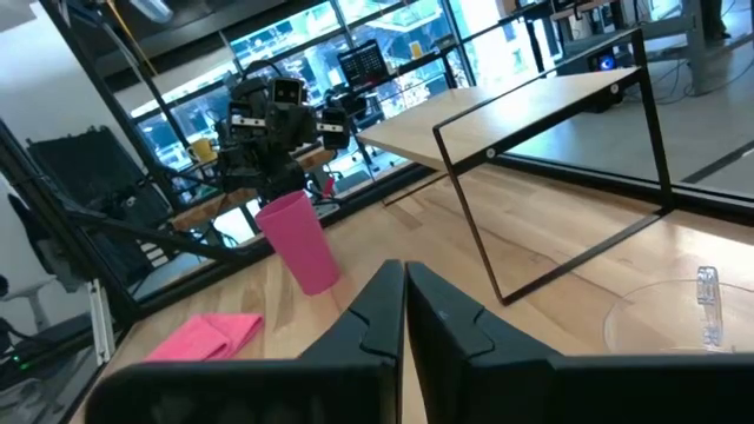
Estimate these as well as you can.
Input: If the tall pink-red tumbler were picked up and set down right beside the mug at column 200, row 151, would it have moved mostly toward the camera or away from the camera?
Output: away from the camera
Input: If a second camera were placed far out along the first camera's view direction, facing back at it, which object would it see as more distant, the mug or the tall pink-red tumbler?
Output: the tall pink-red tumbler
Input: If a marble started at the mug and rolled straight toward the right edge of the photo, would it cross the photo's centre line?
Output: yes
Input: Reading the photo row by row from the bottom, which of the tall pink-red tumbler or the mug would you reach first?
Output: the tall pink-red tumbler
